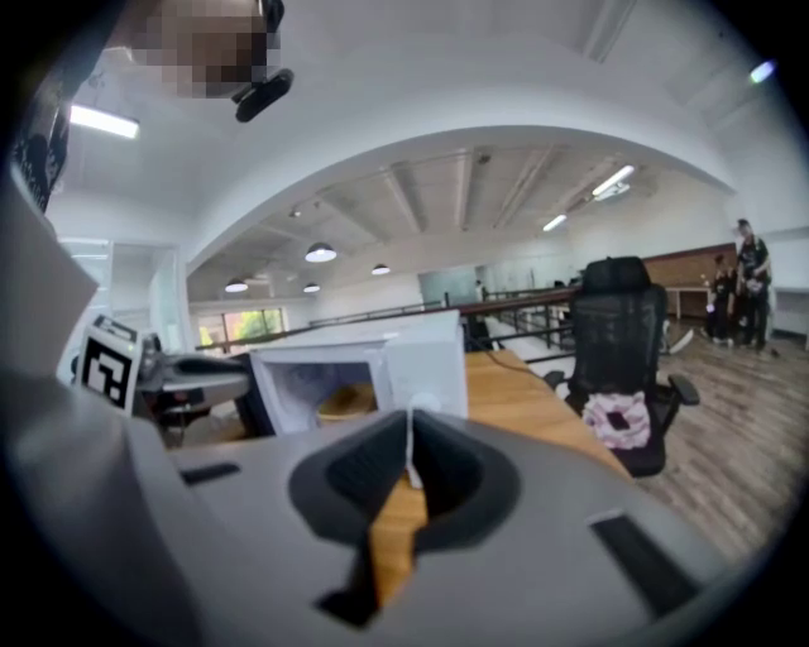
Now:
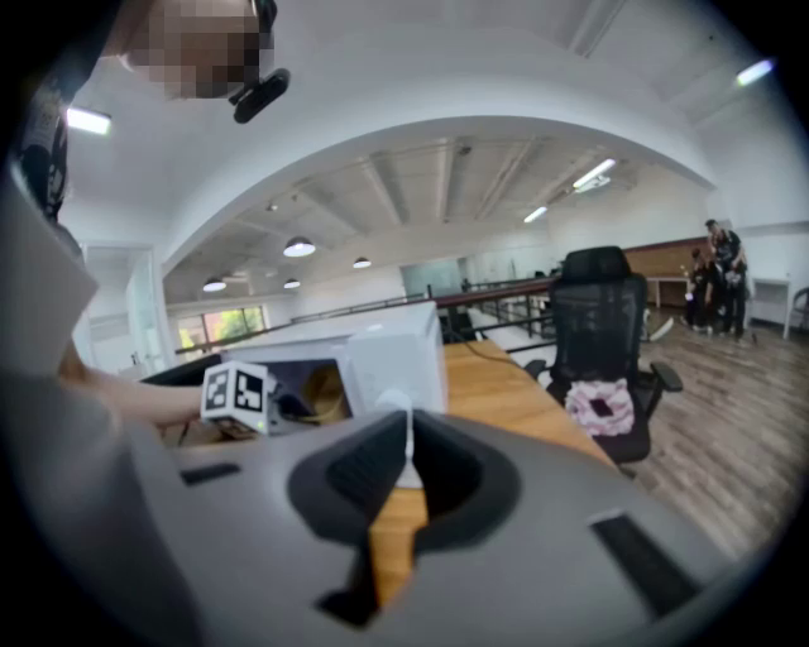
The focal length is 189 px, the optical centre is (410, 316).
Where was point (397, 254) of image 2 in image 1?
[416, 262]
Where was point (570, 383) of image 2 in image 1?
[588, 395]
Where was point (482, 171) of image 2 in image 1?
[501, 179]
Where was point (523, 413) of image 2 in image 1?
[542, 423]
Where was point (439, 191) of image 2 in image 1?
[458, 199]
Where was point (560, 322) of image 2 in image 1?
[580, 333]
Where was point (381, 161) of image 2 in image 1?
[401, 170]
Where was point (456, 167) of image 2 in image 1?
[475, 175]
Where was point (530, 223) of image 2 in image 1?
[549, 231]
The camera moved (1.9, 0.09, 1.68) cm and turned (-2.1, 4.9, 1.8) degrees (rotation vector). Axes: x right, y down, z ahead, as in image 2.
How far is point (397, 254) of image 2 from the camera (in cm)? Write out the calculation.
Match in image 1: (416, 262)
Lens distortion: small
Without the rotation = (416, 262) rotated by (2.1, -4.9, -1.8) degrees = (398, 254)
Shift in x = 398 - 397 = 1 px, too small to triangulate
Depth: about 520.2 cm
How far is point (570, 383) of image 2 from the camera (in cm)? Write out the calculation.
Match in image 1: (588, 395)
Lens distortion: too large to triangulate
Depth: about 77.2 cm
